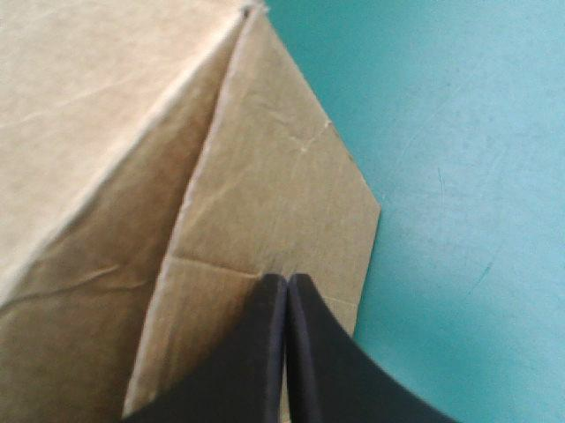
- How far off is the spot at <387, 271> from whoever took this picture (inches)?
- 10.0 inches
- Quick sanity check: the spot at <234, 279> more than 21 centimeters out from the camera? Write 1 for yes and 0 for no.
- 0
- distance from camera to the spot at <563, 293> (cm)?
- 22.3 centimeters
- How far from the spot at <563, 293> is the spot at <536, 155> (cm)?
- 7.4 centimeters
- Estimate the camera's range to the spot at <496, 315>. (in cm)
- 23.1 centimeters
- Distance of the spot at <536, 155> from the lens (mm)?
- 240 millimeters
